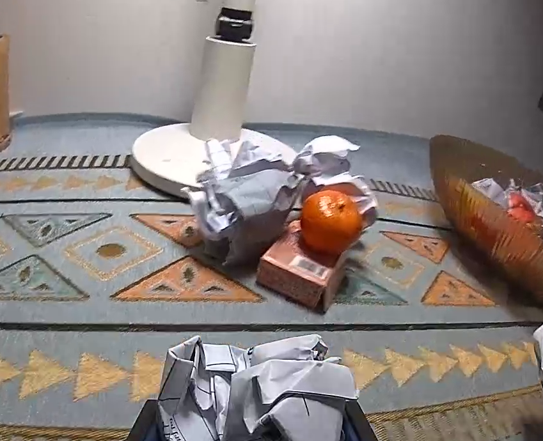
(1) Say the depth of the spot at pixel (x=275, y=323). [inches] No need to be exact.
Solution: 8
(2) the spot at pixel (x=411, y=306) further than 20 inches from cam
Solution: No
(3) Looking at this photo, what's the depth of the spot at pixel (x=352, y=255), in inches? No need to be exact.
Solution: 11
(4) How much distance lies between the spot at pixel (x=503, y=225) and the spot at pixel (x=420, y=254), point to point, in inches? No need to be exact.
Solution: 3
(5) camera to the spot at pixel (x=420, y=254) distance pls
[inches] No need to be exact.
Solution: 12
